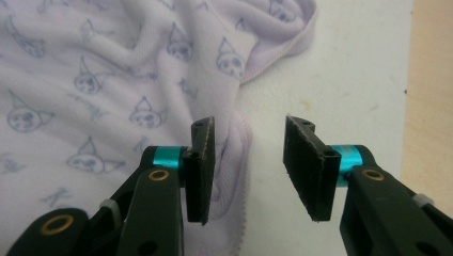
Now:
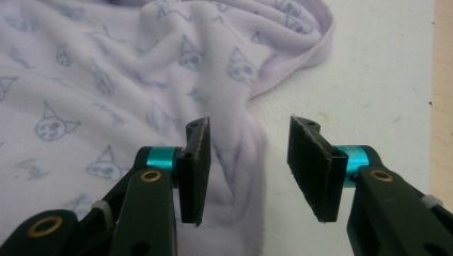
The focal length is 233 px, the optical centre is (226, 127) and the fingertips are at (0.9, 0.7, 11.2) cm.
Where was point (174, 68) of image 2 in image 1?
[162, 57]
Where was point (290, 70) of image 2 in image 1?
[273, 60]
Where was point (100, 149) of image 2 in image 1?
[81, 141]
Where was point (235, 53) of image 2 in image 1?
[223, 44]
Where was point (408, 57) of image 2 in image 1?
[387, 46]
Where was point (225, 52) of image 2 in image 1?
[213, 43]
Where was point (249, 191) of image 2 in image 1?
[234, 186]
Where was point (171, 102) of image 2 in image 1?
[157, 93]
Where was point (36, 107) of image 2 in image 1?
[4, 96]
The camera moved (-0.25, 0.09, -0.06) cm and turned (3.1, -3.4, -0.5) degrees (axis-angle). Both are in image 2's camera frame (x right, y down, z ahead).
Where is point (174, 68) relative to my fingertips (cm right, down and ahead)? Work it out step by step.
In image 1: (162, 57)
Lens distortion: small
With the camera's turn undone = (162, 57) rotated by (-3.1, 3.4, 0.5) degrees = (178, 71)
Disparity in x = 178 - 174 = 4 px, too small to triangulate
Depth by eye ~ 16.9 cm
Right of the camera = (x - centre x) * depth / focal length = (174 - 226) * 16.9 / 233 = -3.8 cm
Down from the camera = (y - centre y) * depth / focal length = (68 - 127) * 16.9 / 233 = -4.3 cm
From the fingertips = (right, down, depth) - fingertips = (-3.8, -4.3, 16.9) - (0.9, 0.7, 11.2) = (-4.7, -5.0, 5.7) cm
Would closing now pinch that exact spot? no
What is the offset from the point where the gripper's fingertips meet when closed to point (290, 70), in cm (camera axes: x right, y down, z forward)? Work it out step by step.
In image 1: (273, 60)
Lens distortion: small
With the camera's turn undone = (273, 60) rotated by (-3.1, 3.4, 0.5) degrees = (287, 73)
Disparity in x = 287 - 290 = -3 px, too small to triangulate
Depth by eye ~ 18.3 cm
Right of the camera = (x - centre x) * depth / focal length = (290 - 226) * 18.3 / 233 = 5.0 cm
Down from the camera = (y - centre y) * depth / focal length = (70 - 127) * 18.3 / 233 = -4.5 cm
From the fingertips = (right, down, depth) - fingertips = (5.0, -4.5, 18.3) - (0.9, 0.7, 11.2) = (4.1, -5.2, 7.1) cm
Would closing now pinch that exact spot? no
